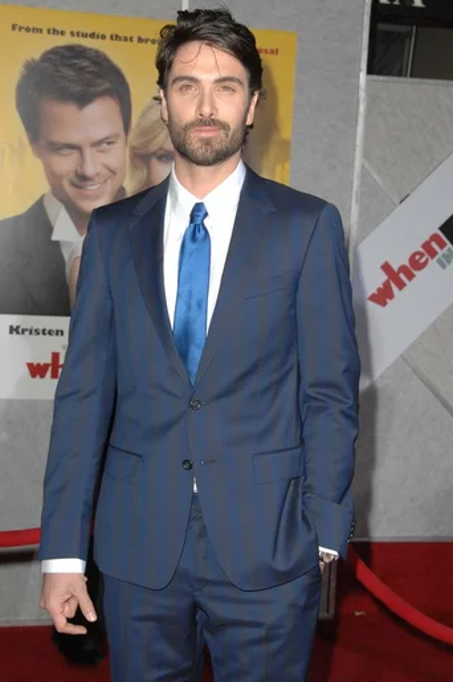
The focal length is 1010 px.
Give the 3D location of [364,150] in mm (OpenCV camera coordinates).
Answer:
(559, -771, 4088)

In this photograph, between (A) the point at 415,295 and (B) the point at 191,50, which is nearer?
(B) the point at 191,50

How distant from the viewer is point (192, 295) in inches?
74.8

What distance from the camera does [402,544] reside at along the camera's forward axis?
14.1 ft

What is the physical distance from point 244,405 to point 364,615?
2.60 meters

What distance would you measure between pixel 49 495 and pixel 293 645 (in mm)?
549

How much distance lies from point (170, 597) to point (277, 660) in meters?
0.24

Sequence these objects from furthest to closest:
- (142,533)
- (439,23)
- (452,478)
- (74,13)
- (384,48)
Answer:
(384,48) → (439,23) → (452,478) → (74,13) → (142,533)

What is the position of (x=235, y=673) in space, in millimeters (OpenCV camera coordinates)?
(16, 634, 1928)

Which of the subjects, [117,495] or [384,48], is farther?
[384,48]

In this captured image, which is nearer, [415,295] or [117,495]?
[117,495]

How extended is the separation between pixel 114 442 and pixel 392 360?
238 centimetres

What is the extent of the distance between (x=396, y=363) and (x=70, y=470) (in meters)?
2.46

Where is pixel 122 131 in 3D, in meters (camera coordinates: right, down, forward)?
(-0.38, -0.76, 3.66)

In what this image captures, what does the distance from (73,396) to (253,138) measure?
2036mm

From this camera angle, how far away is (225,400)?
74.0 inches

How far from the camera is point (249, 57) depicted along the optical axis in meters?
1.98

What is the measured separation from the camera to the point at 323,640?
391cm

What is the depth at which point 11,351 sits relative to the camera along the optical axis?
3.68m

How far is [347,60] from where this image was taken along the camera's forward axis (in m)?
3.79

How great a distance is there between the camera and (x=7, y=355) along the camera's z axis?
12.1ft

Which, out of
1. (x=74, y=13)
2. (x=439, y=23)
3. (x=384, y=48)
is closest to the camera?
(x=74, y=13)

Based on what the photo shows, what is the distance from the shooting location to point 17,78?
3571 mm
